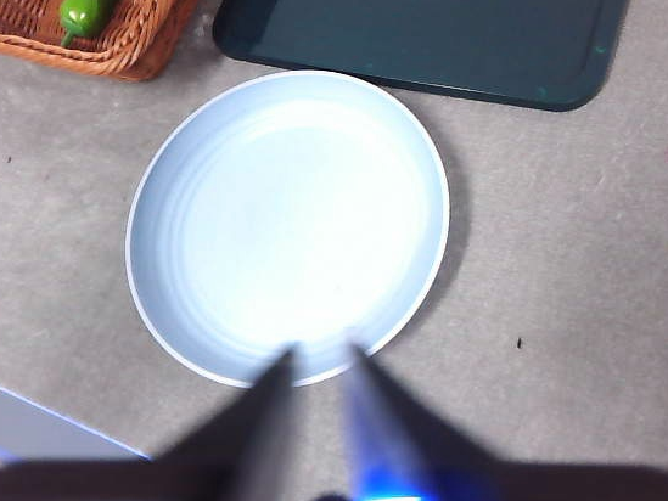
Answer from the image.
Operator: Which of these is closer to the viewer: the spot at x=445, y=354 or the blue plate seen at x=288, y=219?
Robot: The spot at x=445, y=354
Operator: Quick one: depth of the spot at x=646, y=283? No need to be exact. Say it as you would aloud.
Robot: Twenty-nine centimetres
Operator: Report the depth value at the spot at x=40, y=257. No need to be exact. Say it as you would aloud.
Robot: Thirty-nine centimetres
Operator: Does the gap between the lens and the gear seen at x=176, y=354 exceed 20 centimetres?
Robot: No gear in this image
